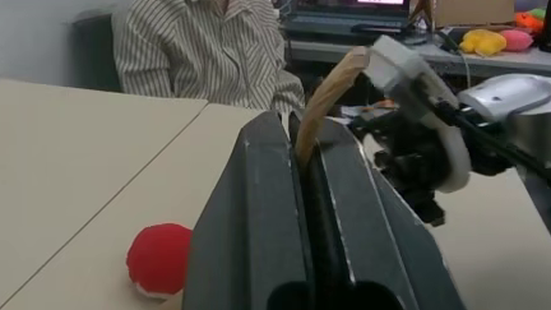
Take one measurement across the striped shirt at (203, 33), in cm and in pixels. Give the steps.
Actual span ≈ 39.0 cm
Endpoints: (115, 23), (282, 43)
Span in the image = √((282 - 115)² + (43 - 23)²) = 168 px
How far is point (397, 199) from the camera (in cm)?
6.9
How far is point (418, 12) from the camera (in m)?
1.317
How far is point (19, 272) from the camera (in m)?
0.425
